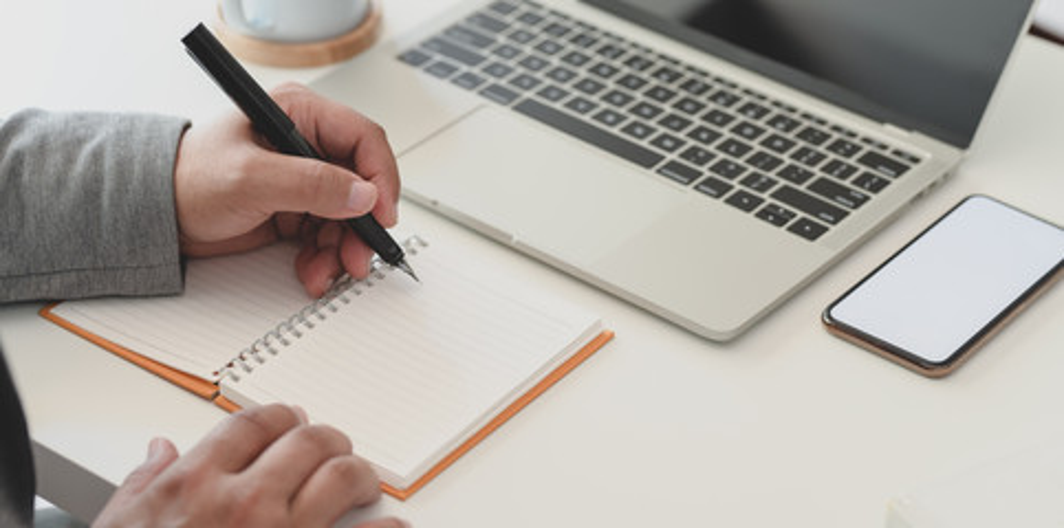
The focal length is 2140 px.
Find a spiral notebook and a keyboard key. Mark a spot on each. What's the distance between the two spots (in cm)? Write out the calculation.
Spiral notebook: at (355, 348), depth: about 97.4 cm
Keyboard key: at (589, 133), depth: about 111.6 cm
Difference across the image: about 15.4 cm
Depth difference = 111.6 - 97.4 = 14.2 cm
Distance = sqrt(difference across the image^2 + depth difference^2) = sqrt(15.4^2 + 14.2^2) = 20.9 cm
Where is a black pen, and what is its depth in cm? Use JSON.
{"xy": [278, 128], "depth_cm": 99.8}
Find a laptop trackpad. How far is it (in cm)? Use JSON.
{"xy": [534, 185], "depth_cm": 107.4}
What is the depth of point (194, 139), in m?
1.019
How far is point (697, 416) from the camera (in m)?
0.951
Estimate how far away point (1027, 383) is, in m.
0.970
